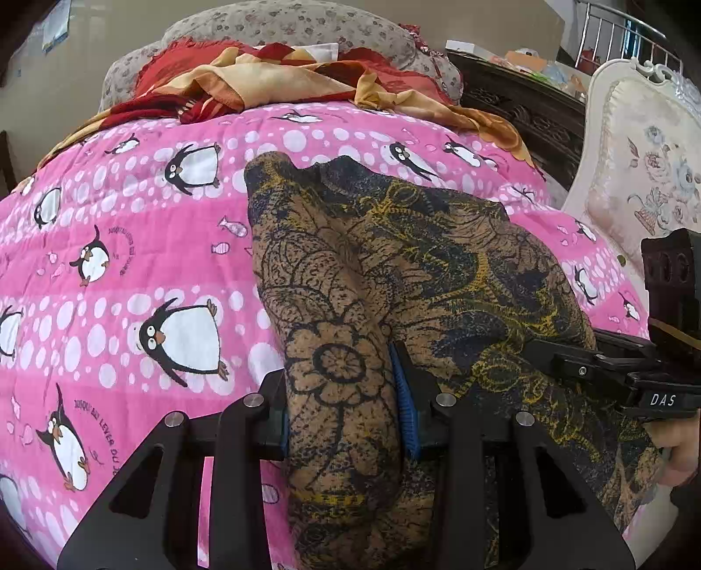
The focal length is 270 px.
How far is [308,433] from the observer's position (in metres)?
0.07

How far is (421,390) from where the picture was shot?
0.281 ft

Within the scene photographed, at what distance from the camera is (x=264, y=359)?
12.1cm

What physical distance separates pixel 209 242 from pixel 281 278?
0.280 feet

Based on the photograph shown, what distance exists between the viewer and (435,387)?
87 mm

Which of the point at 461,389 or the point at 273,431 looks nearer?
the point at 273,431

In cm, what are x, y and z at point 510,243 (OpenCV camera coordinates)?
(10.7, -2.9, 15.1)

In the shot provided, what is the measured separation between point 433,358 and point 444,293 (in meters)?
0.04

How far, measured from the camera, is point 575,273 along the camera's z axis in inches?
8.63

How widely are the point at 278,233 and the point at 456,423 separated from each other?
0.340 ft

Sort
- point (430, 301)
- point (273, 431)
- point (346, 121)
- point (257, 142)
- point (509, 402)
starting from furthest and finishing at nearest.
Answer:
point (346, 121), point (257, 142), point (430, 301), point (509, 402), point (273, 431)

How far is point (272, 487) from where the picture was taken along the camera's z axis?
0.08 m

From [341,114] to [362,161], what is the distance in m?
0.09

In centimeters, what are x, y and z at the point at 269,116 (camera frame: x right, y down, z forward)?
(-7.4, -16.4, 21.4)

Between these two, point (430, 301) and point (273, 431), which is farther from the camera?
point (430, 301)

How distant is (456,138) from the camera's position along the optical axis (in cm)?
28.4

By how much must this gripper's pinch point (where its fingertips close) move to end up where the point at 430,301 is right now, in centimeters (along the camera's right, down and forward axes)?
(4.3, -2.8, 0.4)

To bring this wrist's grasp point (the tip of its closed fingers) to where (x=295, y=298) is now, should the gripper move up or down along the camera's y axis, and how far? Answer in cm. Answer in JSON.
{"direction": "up", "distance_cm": 3.1}

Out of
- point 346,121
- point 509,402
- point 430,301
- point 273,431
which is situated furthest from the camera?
point 346,121

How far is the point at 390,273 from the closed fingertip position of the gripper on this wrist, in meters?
0.05

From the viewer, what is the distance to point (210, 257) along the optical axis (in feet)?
0.50

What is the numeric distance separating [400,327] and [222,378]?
0.09 meters

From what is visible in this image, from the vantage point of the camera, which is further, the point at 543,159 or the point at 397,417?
the point at 543,159

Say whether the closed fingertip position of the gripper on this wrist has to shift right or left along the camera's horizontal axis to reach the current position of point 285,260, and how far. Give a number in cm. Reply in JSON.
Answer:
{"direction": "left", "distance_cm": 2.5}

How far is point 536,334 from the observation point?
12.2cm

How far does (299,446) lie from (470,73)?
1427mm

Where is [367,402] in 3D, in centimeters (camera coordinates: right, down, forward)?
(0.7, 3.7, 8.0)
